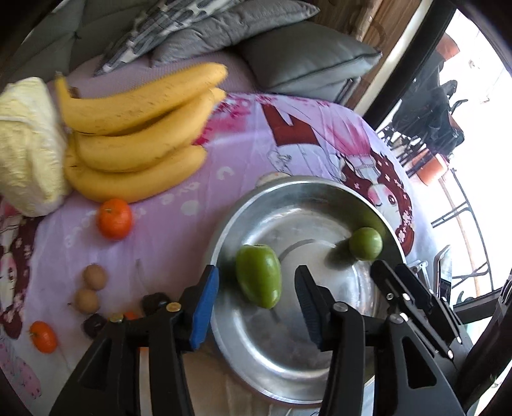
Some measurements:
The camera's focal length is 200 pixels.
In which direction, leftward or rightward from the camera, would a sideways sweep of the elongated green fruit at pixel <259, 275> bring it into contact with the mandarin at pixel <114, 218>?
Leftward
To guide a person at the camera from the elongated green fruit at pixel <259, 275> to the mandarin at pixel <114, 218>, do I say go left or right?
Left
